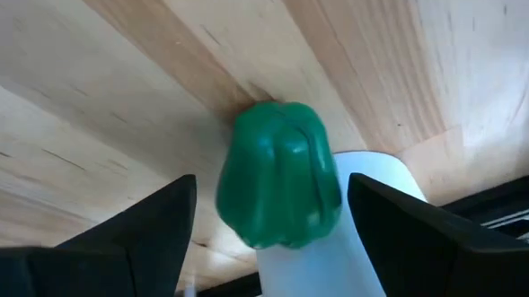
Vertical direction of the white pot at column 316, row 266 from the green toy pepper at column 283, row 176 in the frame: down
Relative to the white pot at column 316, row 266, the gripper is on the left.
